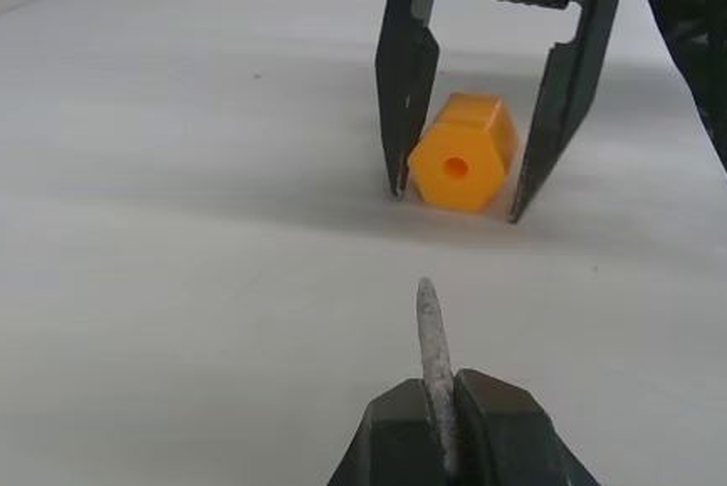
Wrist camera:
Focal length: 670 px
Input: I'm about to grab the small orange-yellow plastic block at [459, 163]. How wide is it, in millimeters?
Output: around 28 millimeters
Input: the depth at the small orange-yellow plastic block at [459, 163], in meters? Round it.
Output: around 0.21 meters
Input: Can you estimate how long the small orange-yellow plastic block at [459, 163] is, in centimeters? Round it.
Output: around 4 centimeters
